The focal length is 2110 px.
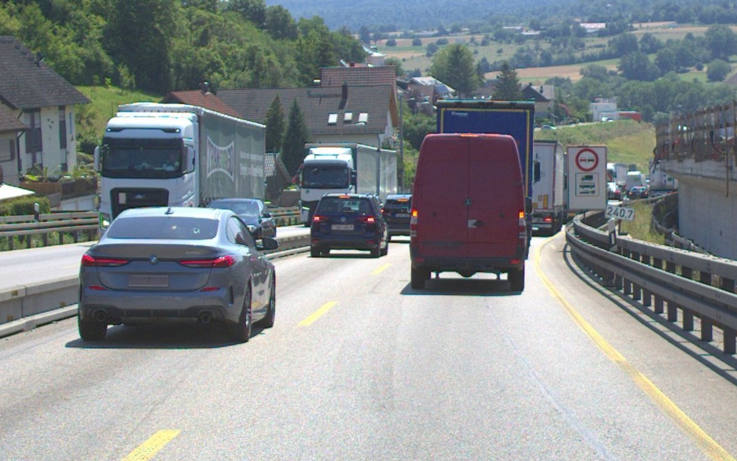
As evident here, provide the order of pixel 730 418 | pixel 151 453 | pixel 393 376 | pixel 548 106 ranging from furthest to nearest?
pixel 548 106
pixel 393 376
pixel 730 418
pixel 151 453

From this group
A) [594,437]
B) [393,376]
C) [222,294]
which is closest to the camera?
[594,437]

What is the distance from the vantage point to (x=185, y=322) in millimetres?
21530

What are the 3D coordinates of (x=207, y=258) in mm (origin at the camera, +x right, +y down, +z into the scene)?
(-1613, 281, 21246)

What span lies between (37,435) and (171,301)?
7611 millimetres

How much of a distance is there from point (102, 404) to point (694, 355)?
7802mm

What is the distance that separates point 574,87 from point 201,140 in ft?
38.1

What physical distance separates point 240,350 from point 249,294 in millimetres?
574

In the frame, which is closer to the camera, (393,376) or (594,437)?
(594,437)

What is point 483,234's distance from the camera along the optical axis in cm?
3468

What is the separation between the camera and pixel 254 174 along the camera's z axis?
233ft

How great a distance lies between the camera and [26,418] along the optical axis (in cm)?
1468

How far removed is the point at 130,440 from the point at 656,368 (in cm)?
762

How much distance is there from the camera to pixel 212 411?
15.3 metres

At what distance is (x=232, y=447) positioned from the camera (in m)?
13.2

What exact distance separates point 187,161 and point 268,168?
30.3 ft

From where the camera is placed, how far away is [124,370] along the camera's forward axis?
61.1 feet

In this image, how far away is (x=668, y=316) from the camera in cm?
2915

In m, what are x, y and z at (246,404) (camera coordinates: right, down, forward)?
(-0.91, 1.30, 15.84)

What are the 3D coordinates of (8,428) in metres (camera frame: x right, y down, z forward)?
(-2.38, 1.30, 14.01)

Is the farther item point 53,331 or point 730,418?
point 53,331

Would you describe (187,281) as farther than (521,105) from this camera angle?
No

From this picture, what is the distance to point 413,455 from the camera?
41.8ft
